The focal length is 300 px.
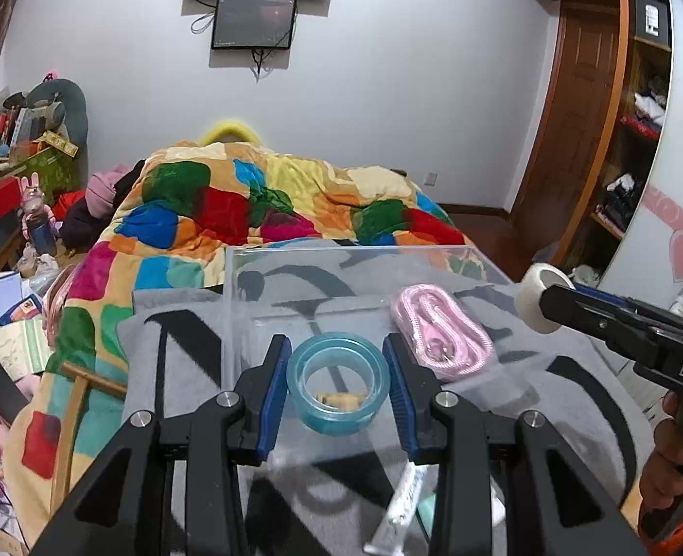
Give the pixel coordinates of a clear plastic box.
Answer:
[241, 304]

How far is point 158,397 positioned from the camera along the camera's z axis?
185mm

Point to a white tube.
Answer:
(399,513)

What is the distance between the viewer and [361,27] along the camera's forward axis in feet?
3.888

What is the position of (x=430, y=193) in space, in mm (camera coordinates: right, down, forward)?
(648, -613, 2044)

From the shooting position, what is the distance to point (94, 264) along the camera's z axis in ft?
1.313

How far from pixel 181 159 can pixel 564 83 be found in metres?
2.453

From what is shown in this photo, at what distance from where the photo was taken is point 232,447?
64 millimetres

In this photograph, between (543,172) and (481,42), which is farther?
(543,172)

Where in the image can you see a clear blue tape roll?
[337, 387]

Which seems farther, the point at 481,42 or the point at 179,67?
the point at 481,42

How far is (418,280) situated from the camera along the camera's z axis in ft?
1.021

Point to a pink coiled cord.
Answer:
(441, 333)

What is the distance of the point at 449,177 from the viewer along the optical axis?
199.5cm

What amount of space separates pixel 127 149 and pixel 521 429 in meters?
1.847

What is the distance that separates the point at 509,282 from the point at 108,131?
6.060ft

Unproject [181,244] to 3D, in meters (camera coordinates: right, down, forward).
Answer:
(-0.321, -0.066, 0.535)

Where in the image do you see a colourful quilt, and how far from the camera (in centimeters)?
(266,201), 71.0 centimeters

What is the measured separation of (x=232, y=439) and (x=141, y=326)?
256 mm

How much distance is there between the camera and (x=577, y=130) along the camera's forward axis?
1.399 m

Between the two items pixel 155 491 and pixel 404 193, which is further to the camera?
pixel 404 193

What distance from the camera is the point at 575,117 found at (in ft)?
4.547
